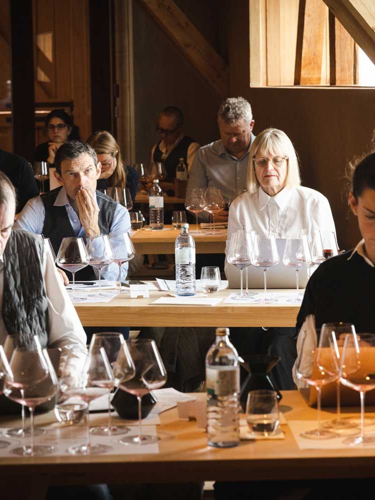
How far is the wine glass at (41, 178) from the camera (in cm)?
718.8
